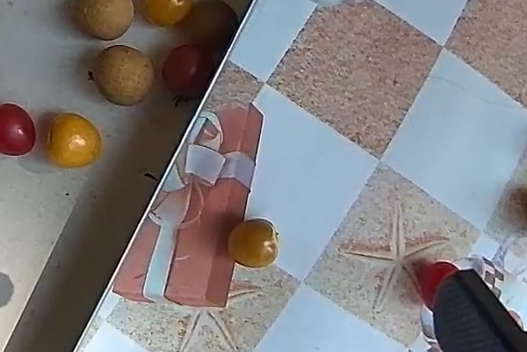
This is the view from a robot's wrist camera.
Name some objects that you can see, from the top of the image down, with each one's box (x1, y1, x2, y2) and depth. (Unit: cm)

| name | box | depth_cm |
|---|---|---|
| red cherry tomato | [161, 43, 214, 99] | 22.9 |
| yellow cherry tomato | [47, 113, 101, 168] | 22.4 |
| orange fruit | [227, 219, 278, 268] | 22.3 |
| red cherry tomato | [416, 260, 457, 310] | 23.0 |

